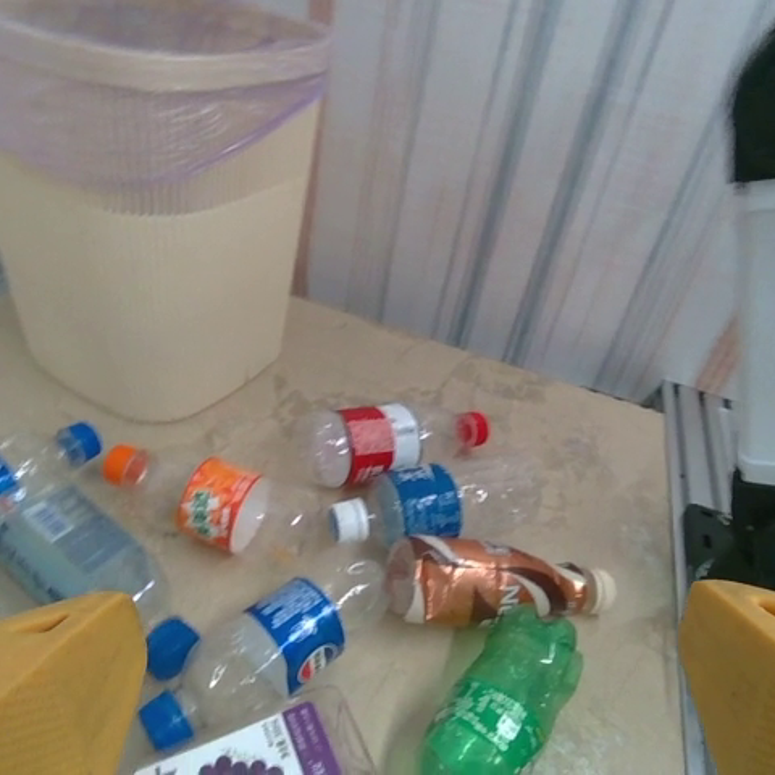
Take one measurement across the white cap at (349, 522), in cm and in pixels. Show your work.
Real size: about 2.8 cm
Edge pixels: (349, 501), (349, 541)
Size in pixels = 541 - 501 = 40 px
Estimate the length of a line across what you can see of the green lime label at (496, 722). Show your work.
Real size: about 5.2 cm
Edge pixels: (453, 699), (541, 746)
Size in pixels = sqrt((541 - 453)^2 + (746 - 699)^2) = 100 px
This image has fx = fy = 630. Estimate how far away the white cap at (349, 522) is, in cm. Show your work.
Distance = focal length * real size / size in pixels = 630 * 2.8 / 40 = 44.1 cm
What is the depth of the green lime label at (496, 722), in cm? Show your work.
Distance = focal length * real size / size in pixels = 630 * 5.2 / 100 = 32.8 cm
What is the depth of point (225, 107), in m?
0.40
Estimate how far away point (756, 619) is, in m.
0.08
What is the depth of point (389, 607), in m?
0.42
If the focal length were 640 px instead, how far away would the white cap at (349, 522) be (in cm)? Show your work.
Distance = focal length * real size / size in pixels = 640 * 2.8 / 40 = 44.8 cm
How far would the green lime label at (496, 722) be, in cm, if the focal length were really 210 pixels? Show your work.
Distance = focal length * real size / size in pixels = 210 * 5.2 / 100 = 10.9 cm
